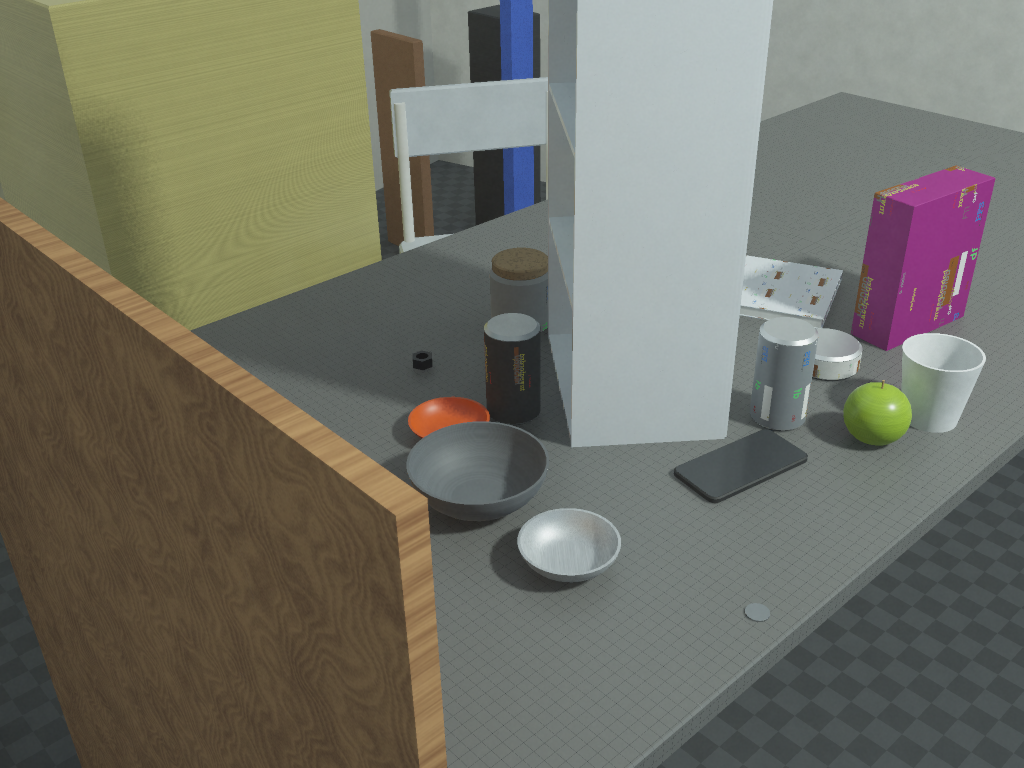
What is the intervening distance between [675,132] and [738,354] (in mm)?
444

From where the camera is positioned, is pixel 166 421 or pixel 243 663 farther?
pixel 243 663

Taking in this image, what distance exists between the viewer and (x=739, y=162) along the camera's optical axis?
1.059 m

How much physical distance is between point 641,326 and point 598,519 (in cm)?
22.2

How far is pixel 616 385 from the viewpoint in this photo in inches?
46.66

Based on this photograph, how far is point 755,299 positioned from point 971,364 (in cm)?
34.5

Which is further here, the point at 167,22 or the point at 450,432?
the point at 167,22

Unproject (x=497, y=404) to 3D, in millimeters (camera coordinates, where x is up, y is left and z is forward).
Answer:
(-24, 17, 1253)

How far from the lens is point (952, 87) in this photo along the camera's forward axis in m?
3.352

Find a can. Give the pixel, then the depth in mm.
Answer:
(783,373), 1201 mm

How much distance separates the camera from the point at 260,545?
68.0cm

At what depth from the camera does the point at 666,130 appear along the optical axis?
3.398ft

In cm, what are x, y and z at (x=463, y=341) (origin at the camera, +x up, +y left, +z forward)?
(5.8, 6.7, 144.7)

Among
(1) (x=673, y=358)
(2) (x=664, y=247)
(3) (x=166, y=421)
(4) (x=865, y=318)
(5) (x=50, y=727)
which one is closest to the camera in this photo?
(3) (x=166, y=421)

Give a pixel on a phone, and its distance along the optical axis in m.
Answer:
[740,465], 1.174 m

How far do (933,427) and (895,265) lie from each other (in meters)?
0.232

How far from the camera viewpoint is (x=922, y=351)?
1.261m

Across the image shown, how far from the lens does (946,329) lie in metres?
1.452

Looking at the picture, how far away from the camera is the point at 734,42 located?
99.6 cm
